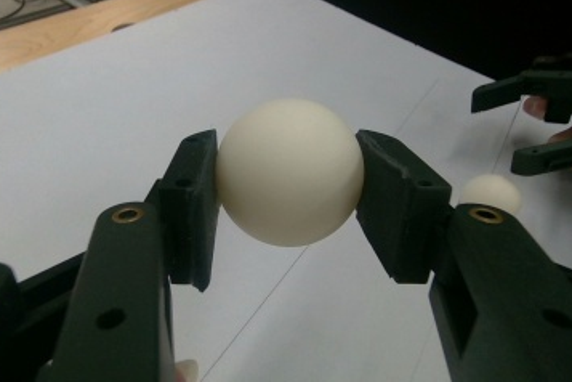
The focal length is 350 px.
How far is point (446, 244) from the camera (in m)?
0.077
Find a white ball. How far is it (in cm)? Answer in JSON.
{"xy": [289, 174], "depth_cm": 9.7}
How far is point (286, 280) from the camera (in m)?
0.221
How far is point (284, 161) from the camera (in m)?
0.097
